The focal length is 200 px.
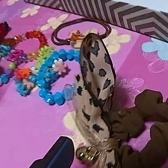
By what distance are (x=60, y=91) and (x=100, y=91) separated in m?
0.07

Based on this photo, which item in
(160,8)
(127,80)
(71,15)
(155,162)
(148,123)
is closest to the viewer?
(155,162)

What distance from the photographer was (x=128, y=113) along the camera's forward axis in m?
0.14

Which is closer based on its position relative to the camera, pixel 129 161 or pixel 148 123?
pixel 129 161

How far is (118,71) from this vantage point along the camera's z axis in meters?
0.18

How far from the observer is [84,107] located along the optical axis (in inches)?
5.33

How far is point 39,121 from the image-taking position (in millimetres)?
179

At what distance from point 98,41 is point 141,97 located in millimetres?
49

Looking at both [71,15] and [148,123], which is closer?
[148,123]

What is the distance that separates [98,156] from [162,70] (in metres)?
0.10

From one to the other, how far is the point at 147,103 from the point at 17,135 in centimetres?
12.5

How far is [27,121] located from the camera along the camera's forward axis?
0.18 meters

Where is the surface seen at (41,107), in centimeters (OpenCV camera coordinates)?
(-4.2, 2.2, 18.7)

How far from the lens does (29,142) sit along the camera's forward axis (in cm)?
16.9

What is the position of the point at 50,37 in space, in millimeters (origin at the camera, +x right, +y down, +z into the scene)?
(-46, -60, 253)

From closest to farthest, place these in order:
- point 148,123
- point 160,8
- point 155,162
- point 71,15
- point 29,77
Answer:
point 155,162
point 148,123
point 29,77
point 160,8
point 71,15

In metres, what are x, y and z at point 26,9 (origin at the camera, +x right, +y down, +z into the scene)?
(-0.119, -0.138, 0.349)

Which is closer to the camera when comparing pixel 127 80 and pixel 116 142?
pixel 116 142

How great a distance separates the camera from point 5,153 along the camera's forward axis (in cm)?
17.0

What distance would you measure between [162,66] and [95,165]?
0.11 metres

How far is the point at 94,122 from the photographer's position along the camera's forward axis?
131 mm

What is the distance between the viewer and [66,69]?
0.682 feet

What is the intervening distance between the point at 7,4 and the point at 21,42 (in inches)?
7.84
